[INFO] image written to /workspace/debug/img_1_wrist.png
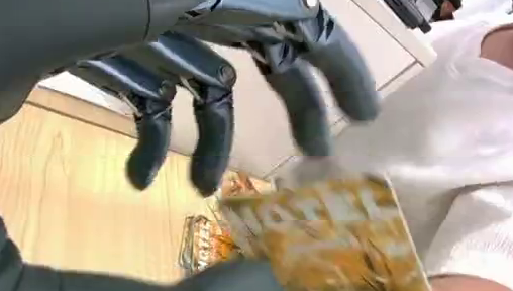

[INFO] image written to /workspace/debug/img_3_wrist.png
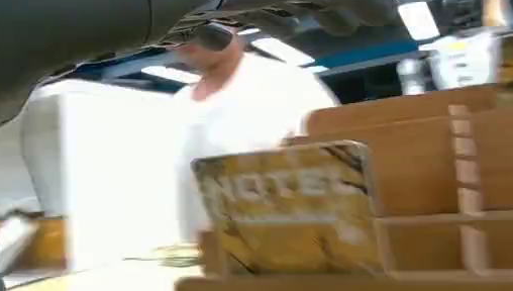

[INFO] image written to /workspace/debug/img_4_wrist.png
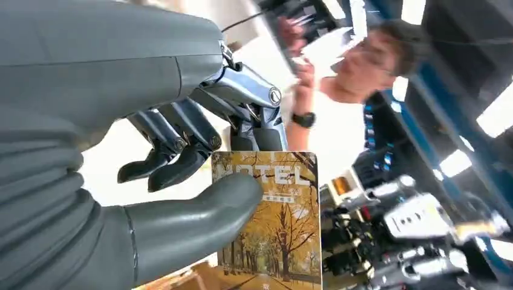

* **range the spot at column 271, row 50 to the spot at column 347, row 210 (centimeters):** 194.6
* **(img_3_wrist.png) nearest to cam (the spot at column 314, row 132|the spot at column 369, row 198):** spot at column 369, row 198
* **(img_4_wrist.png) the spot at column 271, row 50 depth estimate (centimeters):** 51.8
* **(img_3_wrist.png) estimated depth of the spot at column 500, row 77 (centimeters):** 22.6
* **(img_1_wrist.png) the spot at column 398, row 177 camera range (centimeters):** 58.6
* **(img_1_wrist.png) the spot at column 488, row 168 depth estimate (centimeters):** 51.7
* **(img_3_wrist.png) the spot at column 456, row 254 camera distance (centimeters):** 14.1
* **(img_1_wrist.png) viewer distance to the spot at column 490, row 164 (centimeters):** 51.8
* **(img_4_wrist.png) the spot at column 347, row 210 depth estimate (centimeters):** 217.3
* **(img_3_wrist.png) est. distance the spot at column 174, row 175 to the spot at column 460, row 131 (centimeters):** 53.2
